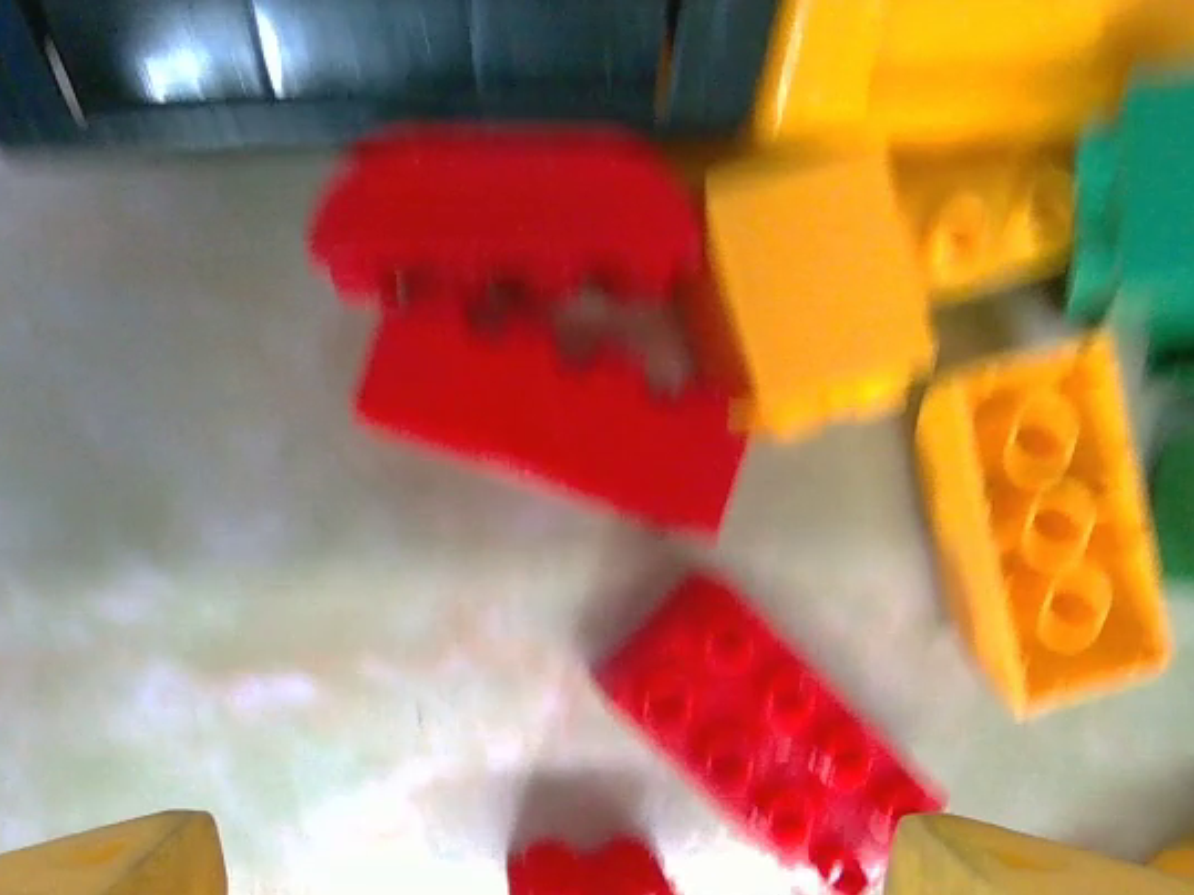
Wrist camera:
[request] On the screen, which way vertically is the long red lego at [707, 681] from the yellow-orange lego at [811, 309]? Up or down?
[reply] down
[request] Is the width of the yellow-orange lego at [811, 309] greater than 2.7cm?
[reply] yes
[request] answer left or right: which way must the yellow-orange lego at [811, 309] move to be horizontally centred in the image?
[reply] left
